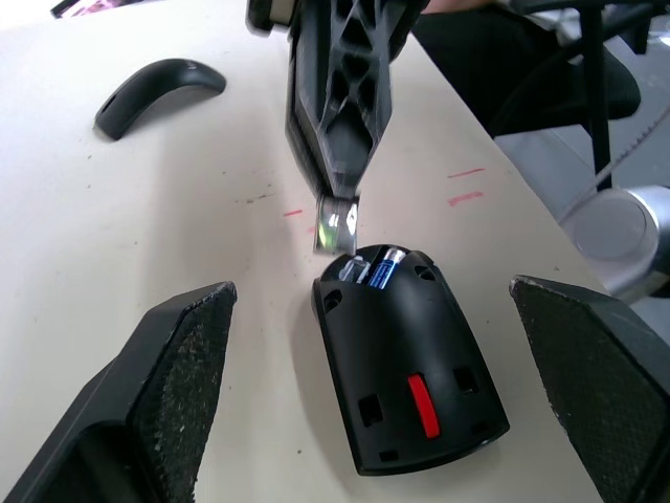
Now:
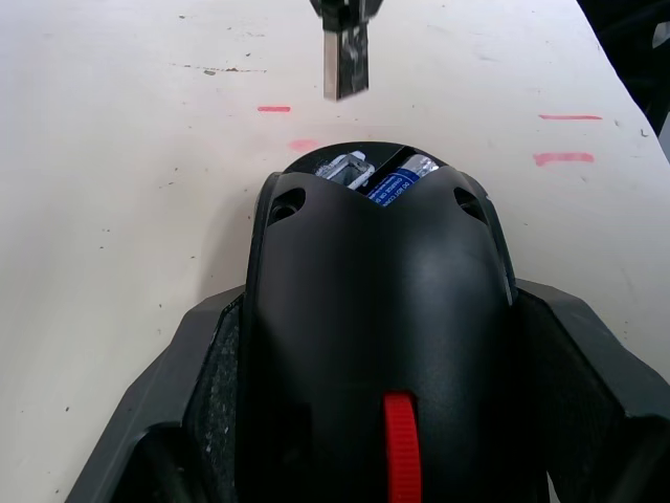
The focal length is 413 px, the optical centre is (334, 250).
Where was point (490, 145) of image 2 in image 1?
[420, 201]
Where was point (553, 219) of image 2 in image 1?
[463, 234]
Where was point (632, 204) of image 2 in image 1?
[507, 214]
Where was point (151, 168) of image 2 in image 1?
[234, 262]
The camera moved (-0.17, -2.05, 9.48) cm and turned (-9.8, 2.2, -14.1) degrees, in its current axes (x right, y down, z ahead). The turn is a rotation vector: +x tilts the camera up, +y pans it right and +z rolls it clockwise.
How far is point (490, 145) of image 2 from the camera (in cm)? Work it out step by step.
Same point in image 1: (420, 201)
Lens distortion: small
With the camera's turn undone = (420, 201) rotated by (9.8, -2.2, 14.1) degrees = (424, 150)
Parallax in x = 424 - 490 = -66 px
Pixels from centre = 424 - 334 = 90 px
Depth = (focal length * move right - pixels from centre * move ahead) / parallax = (413 * (-0.17) - 90 * 9.48) / (-66) = (-70.21 - 853.2) / (-66) = -923.41 / (-66) = 14.0 cm
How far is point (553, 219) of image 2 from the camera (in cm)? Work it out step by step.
Same point in image 1: (463, 234)
Lens distortion: small
With the camera's turn undone = (463, 234) rotated by (9.8, -2.2, 14.1) degrees = (456, 194)
Parallax in x = 456 - 553 = -97 px
Pixels from centre = 456 - 334 = 122 px
Depth = (focal length * move right - pixels from centre * move ahead) / parallax = (413 * (-0.17) - 122 * 9.48) / (-97) = (-70.21 - 1156.56) / (-97) = -1226.77 / (-97) = 12.6 cm
